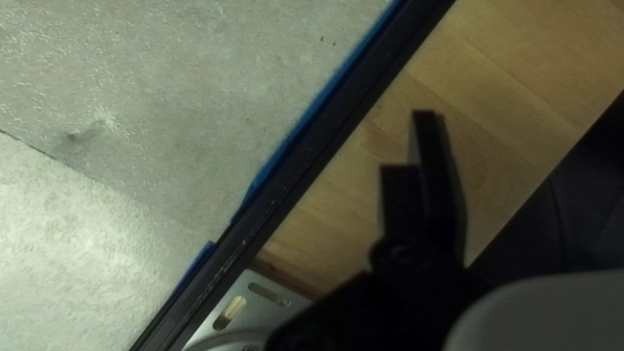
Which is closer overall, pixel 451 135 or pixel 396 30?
pixel 396 30

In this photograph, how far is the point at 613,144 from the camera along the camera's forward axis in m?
1.30

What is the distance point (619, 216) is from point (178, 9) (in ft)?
4.00

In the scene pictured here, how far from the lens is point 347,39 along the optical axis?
1.197ft

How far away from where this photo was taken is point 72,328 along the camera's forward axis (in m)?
0.42

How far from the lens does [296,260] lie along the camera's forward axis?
42.9 centimetres

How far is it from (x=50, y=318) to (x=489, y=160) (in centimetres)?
28.4

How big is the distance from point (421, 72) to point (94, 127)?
0.18 meters

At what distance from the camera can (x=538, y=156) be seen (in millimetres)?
419

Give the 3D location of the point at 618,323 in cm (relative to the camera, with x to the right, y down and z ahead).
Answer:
(3.4, 1.7, 7.5)

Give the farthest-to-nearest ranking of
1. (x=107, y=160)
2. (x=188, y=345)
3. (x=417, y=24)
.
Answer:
(x=188, y=345) → (x=107, y=160) → (x=417, y=24)

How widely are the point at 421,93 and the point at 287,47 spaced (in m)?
0.09

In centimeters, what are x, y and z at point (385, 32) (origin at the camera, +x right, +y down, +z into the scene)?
(4.0, -7.8, 35.5)

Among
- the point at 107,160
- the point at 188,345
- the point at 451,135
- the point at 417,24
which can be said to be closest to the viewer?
the point at 417,24

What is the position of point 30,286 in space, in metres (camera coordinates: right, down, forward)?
(-0.163, 0.063, 0.407)

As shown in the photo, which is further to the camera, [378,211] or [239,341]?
[239,341]

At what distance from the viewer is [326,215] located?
41.8 cm

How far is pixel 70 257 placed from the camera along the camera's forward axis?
40.2 centimetres

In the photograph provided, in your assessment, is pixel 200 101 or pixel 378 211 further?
pixel 378 211

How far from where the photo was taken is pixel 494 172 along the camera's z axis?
42.0cm

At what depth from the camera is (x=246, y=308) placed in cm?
43.0

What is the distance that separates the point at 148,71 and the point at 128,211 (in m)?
0.09

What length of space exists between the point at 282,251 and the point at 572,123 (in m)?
0.20
